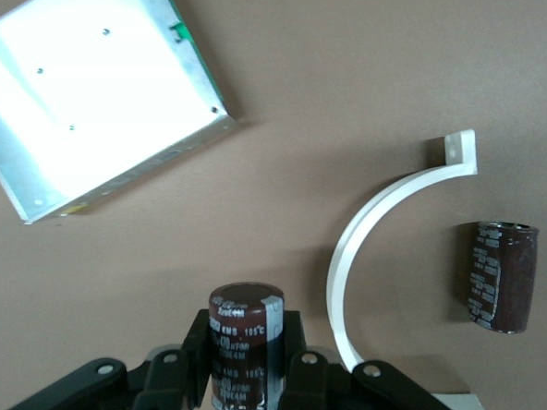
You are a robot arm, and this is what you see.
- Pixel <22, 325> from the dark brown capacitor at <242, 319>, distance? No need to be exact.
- Straight line: 21 centimeters.
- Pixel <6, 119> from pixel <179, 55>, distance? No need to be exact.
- Straight line: 10 centimeters.
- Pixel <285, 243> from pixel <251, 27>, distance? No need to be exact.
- Straight line: 14 centimeters.
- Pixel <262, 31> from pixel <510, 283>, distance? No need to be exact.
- Straight line: 21 centimeters.
